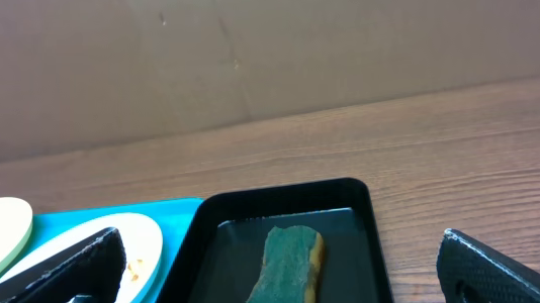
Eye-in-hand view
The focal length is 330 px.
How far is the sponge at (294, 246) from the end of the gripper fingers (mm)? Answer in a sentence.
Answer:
The distance from the fingertips to the sponge at (294, 246) is 217 millimetres.
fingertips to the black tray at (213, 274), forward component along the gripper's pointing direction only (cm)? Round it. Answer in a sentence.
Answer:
In the gripper's forward direction, the gap from the tips to the black tray at (213, 274) measures 16 centimetres.
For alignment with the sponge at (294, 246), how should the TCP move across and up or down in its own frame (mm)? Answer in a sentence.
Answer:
It's 13 millimetres to the right and 153 millimetres down in the gripper's frame.
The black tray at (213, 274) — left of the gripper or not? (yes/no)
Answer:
yes
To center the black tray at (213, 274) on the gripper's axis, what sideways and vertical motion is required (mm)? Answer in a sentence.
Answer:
It's 65 millimetres to the left and 195 millimetres down in the gripper's frame.
